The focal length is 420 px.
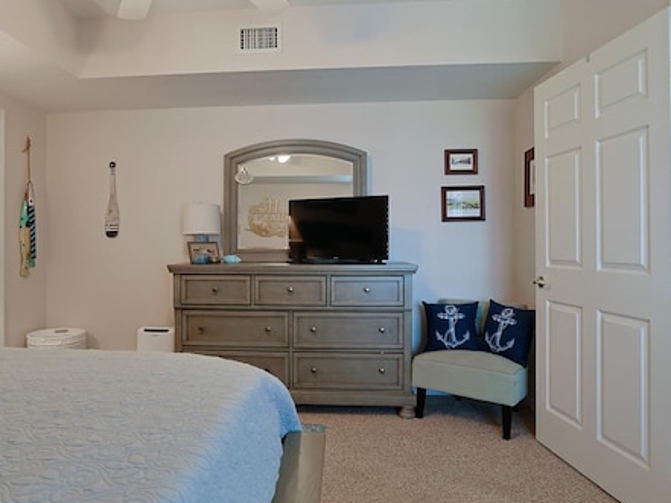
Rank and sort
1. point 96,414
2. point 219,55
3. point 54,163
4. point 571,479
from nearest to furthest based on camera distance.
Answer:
1. point 96,414
2. point 571,479
3. point 219,55
4. point 54,163

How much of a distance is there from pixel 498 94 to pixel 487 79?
354mm

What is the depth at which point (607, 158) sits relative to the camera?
2.11 m

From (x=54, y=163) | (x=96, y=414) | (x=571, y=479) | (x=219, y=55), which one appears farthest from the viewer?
(x=54, y=163)

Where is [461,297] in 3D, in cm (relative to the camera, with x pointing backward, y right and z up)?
(-349, 97, -35)

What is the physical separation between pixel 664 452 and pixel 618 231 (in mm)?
915

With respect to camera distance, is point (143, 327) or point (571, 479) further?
point (143, 327)

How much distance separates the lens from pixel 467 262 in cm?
348

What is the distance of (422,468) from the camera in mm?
2335

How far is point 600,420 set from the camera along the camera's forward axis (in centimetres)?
219

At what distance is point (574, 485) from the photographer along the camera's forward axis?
2.24 metres

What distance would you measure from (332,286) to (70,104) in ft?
8.36

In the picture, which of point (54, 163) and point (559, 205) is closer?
point (559, 205)

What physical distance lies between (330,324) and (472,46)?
2042mm

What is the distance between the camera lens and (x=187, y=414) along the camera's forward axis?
2.90 ft

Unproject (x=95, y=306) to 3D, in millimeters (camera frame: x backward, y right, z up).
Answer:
(-3439, -2057, -465)

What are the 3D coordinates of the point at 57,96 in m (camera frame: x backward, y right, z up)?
(-2.98, -2.13, 1.18)

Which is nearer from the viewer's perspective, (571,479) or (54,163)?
(571,479)

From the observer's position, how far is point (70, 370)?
1.10 metres

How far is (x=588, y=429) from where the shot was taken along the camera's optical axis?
2.26 m

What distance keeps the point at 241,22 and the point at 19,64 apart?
1.43 metres

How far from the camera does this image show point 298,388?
2947 mm

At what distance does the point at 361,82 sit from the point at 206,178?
145 cm
